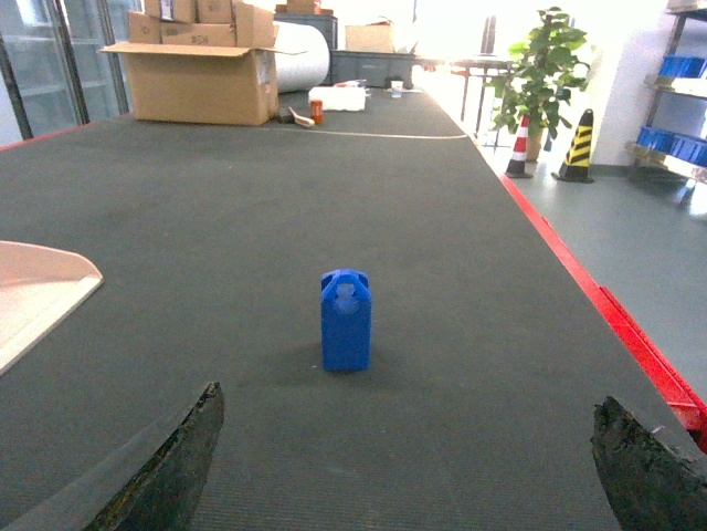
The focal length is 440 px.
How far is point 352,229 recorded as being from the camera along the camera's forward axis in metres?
0.738

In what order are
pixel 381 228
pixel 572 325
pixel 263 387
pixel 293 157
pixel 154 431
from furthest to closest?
1. pixel 293 157
2. pixel 381 228
3. pixel 572 325
4. pixel 263 387
5. pixel 154 431

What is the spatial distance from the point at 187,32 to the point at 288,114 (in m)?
0.414

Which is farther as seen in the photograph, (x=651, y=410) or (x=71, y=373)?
(x=71, y=373)

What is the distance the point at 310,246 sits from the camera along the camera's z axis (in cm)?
67.2

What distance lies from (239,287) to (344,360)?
0.678 feet

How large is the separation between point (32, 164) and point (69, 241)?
0.531m

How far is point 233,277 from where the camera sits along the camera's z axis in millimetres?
576

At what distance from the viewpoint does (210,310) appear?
1.656 ft

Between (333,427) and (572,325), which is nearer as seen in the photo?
(333,427)

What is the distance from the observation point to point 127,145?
1231 mm

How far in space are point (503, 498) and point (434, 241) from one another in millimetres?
453

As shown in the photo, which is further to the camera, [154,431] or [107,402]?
[107,402]

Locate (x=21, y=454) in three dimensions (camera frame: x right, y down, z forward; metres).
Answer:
(-0.253, 0.133, 0.329)

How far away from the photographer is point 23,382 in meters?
0.394

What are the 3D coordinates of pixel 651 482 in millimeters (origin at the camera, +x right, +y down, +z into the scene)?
(53, 38, 80)

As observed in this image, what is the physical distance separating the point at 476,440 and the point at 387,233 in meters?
0.429

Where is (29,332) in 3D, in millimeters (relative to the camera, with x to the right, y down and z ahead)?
(-337, 58, 448)

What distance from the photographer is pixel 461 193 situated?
938mm

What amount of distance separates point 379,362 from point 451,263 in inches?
10.10

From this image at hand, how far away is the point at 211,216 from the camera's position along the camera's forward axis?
0.769 metres

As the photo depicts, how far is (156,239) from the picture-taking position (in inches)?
26.75

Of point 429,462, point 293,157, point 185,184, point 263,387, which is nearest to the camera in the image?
point 429,462
